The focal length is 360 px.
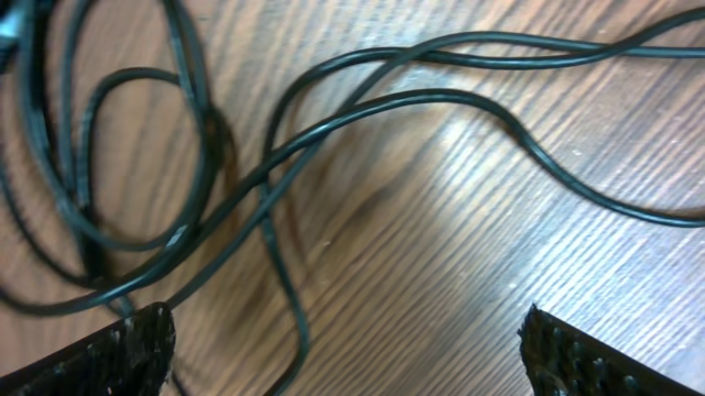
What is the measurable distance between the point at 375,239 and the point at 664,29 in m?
0.143

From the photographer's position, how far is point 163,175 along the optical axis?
0.567 feet

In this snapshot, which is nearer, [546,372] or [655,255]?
[546,372]

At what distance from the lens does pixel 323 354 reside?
0.180 m

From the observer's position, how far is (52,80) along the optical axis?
17.1cm

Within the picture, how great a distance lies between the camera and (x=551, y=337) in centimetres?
8.3

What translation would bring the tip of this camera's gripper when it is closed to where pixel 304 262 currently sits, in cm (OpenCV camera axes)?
(-2.3, -0.3, 7.7)

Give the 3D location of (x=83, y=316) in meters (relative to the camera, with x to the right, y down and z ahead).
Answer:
(-0.146, 0.064, 0.191)

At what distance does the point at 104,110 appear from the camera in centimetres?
17.1

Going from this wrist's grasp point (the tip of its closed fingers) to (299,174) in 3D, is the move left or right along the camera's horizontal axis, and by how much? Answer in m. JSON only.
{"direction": "left", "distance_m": 0.024}

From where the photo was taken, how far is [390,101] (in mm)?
147

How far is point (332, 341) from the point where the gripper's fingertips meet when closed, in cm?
9.1

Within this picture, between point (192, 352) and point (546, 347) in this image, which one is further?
point (192, 352)

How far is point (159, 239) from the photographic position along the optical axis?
17.8cm

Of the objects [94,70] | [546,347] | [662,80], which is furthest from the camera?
[94,70]

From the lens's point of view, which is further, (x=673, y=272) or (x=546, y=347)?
(x=673, y=272)

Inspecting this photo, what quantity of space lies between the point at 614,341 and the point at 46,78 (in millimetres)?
296

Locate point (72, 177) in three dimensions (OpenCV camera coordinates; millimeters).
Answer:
(-141, -10, 178)

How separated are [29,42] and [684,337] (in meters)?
0.329

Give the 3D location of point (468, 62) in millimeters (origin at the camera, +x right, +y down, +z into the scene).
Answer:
(48, -56, 148)

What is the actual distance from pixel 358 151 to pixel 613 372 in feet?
0.390

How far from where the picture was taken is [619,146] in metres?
0.149

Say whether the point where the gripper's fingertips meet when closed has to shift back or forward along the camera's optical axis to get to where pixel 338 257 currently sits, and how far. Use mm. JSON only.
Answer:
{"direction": "forward", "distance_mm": 75}

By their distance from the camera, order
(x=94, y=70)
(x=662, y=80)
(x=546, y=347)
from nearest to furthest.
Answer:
(x=546, y=347)
(x=662, y=80)
(x=94, y=70)

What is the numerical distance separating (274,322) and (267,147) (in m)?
0.087

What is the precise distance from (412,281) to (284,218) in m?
0.067

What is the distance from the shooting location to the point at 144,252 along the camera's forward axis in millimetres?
181
